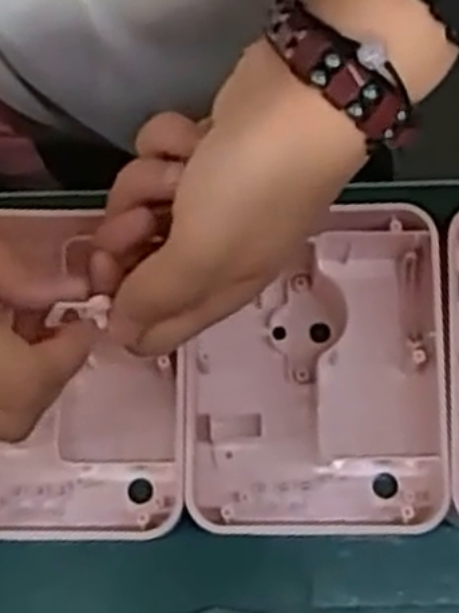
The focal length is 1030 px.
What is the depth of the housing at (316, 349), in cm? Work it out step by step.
Opposite edges: (334, 205), (332, 535)
Actual size ≈ 13.3 cm
Size in pixels = √((334 − 332)² + (535 − 205)²) = 330 px
Distance = focal length × actual size ÷ size in pixels = 1030 × 13.3 ÷ 330 = 41.5 cm
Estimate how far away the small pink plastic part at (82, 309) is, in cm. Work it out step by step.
Opposite edges: (45, 318), (108, 319)
Actual size ≈ 2.0 cm
Size in pixels = √((108 − 45)² + (319 − 318)²) = 63 px
Distance = focal length × actual size ÷ size in pixels = 1030 × 2.0 ÷ 63 = 32.7 cm
